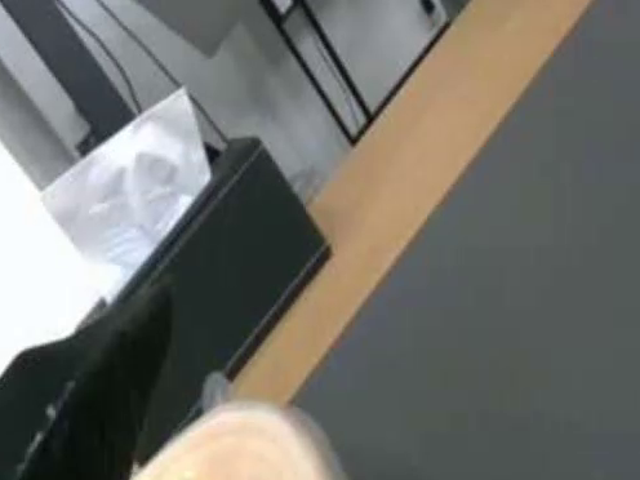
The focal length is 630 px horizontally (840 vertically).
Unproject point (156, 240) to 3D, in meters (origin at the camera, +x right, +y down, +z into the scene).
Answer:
(-0.127, 0.001, 0.508)

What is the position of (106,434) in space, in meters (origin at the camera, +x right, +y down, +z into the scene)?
(-0.034, 0.023, 0.101)

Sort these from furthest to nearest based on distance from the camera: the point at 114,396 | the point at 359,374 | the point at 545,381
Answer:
the point at 359,374 → the point at 545,381 → the point at 114,396

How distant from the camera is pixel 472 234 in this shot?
363 mm

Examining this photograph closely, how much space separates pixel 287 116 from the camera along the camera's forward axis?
9.866 feet

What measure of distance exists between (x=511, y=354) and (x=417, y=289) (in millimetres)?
98

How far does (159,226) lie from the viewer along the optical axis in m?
0.507

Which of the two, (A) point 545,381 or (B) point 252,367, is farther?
(B) point 252,367

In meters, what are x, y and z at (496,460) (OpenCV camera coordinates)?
(0.070, 0.065, 0.241)

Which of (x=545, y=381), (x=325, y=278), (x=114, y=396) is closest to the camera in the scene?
(x=114, y=396)

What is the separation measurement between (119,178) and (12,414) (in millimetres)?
418

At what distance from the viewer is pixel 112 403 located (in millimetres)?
104

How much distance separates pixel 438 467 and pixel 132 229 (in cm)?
31.7

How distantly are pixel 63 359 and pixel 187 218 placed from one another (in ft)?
1.246

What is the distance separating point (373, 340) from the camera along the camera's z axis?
0.366 m

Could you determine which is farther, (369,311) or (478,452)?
(369,311)

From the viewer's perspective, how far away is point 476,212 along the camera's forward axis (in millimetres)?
377

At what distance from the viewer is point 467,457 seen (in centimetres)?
25.4

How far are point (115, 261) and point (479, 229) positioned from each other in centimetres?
28.6

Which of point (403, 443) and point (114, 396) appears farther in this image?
point (403, 443)

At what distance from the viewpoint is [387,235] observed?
45.0 centimetres

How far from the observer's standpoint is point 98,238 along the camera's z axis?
1.619 ft

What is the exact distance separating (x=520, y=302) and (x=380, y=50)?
2.729 meters
